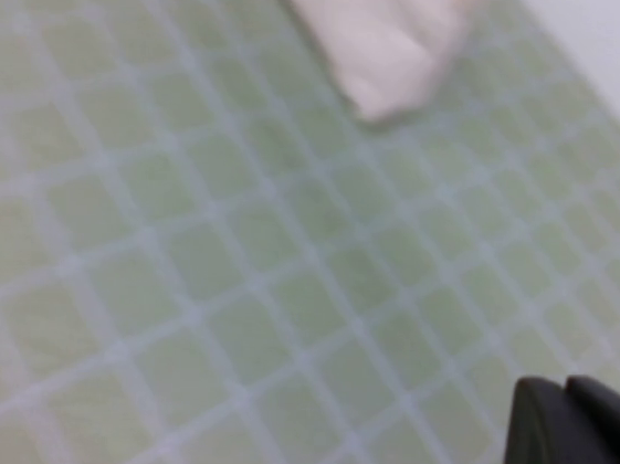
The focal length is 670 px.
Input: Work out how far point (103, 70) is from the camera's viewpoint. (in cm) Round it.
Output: 38 centimetres
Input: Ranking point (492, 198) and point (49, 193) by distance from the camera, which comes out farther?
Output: point (492, 198)
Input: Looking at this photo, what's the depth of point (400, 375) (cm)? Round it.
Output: 38 centimetres
